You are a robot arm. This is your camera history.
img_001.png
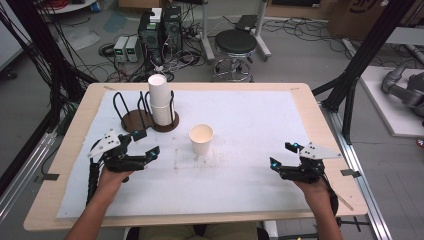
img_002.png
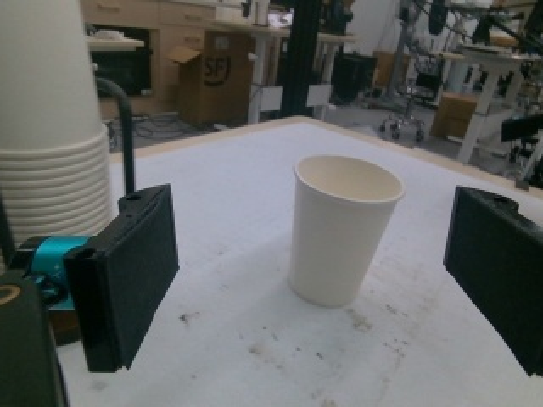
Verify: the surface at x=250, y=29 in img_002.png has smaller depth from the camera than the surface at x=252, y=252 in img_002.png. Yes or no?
No

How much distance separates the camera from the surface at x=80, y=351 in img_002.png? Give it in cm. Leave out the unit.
20

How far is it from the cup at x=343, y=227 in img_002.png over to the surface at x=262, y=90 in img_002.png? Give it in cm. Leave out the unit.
220

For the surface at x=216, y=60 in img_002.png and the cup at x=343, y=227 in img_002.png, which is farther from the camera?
surface at x=216, y=60 in img_002.png

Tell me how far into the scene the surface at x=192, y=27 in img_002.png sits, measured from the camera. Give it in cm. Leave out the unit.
279

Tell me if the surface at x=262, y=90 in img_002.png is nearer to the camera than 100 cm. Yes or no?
No

